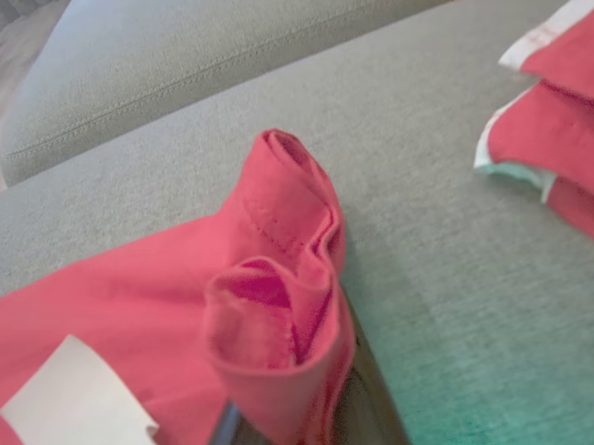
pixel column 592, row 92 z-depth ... 102 mm
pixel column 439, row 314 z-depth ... 105 mm
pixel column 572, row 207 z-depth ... 112 mm
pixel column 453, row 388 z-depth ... 91 mm
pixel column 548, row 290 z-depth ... 101 mm
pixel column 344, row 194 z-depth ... 148 mm
